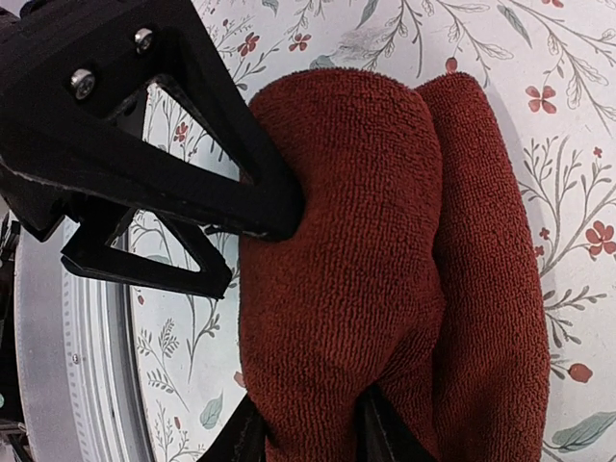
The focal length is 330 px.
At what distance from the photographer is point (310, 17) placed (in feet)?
0.559

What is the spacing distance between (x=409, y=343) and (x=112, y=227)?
0.126 metres

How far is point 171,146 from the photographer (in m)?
0.216

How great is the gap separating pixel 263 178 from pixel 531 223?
92mm

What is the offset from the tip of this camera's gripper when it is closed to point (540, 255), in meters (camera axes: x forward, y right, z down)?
(0.001, 0.079, -0.043)

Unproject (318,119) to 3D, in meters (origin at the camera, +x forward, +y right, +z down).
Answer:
(0.082, 0.002, -0.028)

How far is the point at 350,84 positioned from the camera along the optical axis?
8.1cm

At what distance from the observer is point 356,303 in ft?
0.246

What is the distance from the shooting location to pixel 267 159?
0.084 metres

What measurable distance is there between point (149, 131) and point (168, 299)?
0.142 meters

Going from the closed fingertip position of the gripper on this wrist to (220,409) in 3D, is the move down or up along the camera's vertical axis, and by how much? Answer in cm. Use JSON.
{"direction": "down", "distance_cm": 4.5}

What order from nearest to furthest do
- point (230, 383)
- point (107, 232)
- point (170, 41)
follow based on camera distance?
1. point (170, 41)
2. point (107, 232)
3. point (230, 383)

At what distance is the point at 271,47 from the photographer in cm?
18.2

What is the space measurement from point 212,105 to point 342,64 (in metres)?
0.097

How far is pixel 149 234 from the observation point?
21.1 centimetres

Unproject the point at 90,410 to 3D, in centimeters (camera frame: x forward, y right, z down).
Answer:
(23.2, -20.9, 17.5)

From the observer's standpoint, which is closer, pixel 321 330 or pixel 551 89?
pixel 321 330

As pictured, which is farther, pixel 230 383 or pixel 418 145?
pixel 230 383

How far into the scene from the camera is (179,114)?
22.0 centimetres

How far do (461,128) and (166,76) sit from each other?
9.3cm

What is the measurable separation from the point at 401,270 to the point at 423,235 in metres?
0.012

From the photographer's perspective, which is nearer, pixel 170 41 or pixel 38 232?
pixel 170 41

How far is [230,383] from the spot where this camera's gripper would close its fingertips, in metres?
0.077

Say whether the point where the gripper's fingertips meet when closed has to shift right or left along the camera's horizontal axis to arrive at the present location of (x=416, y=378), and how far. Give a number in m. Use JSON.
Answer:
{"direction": "right", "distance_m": 0.032}

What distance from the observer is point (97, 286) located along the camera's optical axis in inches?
9.72

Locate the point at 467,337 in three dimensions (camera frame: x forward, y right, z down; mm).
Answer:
(89, 49, 34)

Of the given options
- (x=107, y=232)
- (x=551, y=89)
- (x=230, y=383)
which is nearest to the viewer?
(x=551, y=89)
